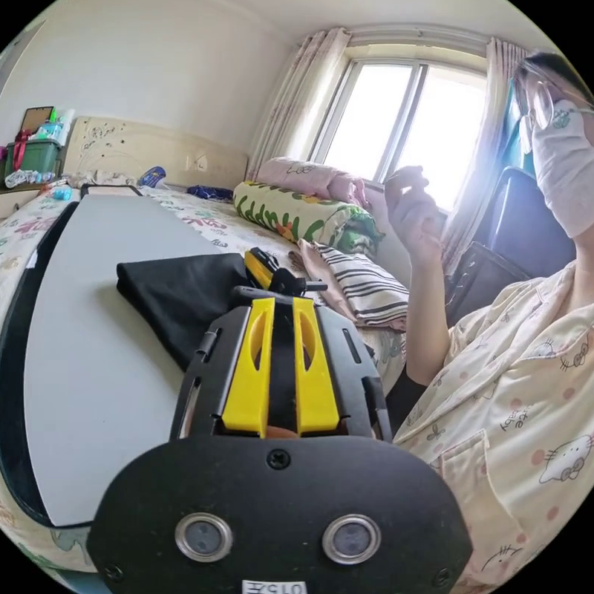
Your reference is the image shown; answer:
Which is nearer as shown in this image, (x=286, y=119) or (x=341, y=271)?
(x=341, y=271)

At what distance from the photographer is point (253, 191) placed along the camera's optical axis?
5.673 feet

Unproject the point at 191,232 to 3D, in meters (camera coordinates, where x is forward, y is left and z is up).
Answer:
(0.872, 0.489, 0.305)

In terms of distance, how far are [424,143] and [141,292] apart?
106.08 inches

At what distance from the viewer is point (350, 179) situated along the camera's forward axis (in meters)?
1.364

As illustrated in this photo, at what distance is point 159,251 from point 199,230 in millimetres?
411

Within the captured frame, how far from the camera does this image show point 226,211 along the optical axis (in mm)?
1818

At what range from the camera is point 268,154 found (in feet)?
8.075

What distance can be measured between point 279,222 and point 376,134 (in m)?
1.854

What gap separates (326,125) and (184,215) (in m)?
2.539

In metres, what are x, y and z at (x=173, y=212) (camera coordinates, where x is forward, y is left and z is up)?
(1.131, 0.789, 0.544)

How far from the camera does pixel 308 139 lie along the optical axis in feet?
7.864

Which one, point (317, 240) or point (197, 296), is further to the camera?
point (317, 240)

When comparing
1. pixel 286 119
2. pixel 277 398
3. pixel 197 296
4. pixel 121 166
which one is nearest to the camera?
pixel 277 398

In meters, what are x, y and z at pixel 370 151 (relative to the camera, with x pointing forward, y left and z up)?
(2.076, -0.918, 1.748)

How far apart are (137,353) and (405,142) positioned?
9.147 ft

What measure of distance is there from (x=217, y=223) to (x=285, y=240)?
1.644 feet

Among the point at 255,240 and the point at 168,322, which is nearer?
the point at 168,322

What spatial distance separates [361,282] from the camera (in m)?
0.788

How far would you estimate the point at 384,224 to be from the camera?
71.08 inches

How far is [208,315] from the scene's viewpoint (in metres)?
0.344

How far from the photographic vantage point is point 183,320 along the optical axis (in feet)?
1.042

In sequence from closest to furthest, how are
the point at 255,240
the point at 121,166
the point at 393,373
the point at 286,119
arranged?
1. the point at 393,373
2. the point at 255,240
3. the point at 121,166
4. the point at 286,119
